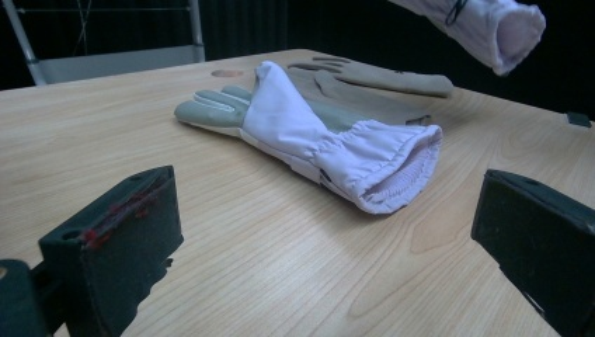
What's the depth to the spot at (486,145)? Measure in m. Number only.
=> 0.30
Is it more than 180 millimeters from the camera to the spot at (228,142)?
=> Yes
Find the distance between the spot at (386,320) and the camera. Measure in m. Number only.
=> 0.14
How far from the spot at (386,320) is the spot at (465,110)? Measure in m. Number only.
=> 0.34
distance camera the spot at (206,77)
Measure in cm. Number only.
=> 46
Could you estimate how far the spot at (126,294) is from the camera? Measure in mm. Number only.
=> 66
